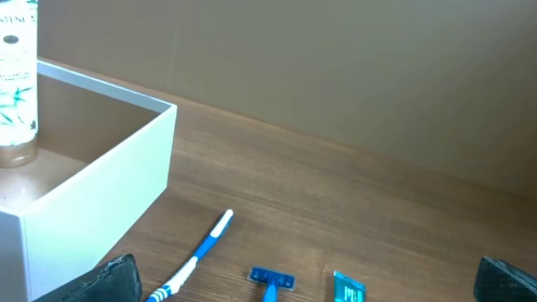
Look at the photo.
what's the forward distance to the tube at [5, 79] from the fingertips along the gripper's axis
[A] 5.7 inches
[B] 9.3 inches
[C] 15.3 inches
[B]
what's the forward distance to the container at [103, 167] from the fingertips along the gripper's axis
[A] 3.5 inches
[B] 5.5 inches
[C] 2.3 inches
[B]
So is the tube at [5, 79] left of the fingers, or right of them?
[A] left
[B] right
[A]
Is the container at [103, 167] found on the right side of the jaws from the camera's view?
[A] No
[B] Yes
[A]
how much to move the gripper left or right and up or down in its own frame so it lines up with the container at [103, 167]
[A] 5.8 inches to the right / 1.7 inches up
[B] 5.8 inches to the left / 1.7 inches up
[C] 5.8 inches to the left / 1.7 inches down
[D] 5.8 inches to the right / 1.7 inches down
[C]
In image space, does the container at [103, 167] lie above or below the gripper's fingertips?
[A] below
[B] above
[B]
